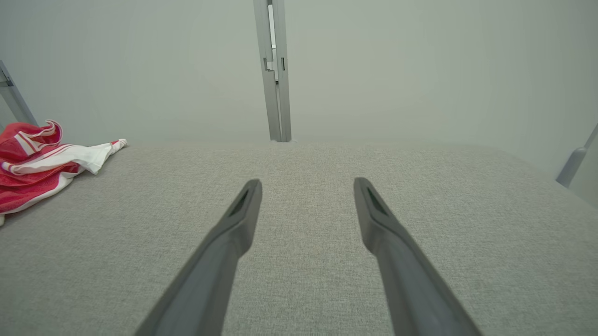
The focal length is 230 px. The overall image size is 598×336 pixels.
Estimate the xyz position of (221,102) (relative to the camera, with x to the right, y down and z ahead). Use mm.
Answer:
(-252, -213, 756)

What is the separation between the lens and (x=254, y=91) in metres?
0.729

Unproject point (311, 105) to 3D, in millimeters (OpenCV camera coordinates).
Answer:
(42, -195, 732)

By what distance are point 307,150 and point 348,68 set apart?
0.367 m

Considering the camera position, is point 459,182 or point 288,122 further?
point 288,122

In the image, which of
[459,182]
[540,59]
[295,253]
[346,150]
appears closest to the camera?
[295,253]

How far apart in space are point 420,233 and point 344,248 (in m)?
0.088

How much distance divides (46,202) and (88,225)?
0.118 meters

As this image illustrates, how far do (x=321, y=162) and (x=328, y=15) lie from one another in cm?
45.5

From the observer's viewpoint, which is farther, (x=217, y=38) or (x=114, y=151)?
(x=217, y=38)

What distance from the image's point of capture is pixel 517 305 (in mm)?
184

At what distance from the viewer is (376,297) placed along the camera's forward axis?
0.644ft

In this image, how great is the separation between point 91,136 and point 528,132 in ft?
5.065

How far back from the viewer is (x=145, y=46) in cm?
69.2

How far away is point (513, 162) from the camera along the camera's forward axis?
395mm

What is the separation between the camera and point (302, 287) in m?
0.204

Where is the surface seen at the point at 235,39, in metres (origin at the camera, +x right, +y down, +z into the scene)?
(-0.183, -0.367, 0.659)

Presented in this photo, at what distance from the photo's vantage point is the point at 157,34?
0.671 meters

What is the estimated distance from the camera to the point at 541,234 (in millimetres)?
247

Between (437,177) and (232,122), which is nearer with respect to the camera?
(437,177)

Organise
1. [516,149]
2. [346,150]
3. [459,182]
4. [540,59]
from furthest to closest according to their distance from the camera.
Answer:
[516,149], [540,59], [346,150], [459,182]

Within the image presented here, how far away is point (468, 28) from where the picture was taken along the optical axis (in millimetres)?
581

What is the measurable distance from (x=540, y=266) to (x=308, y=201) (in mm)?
244
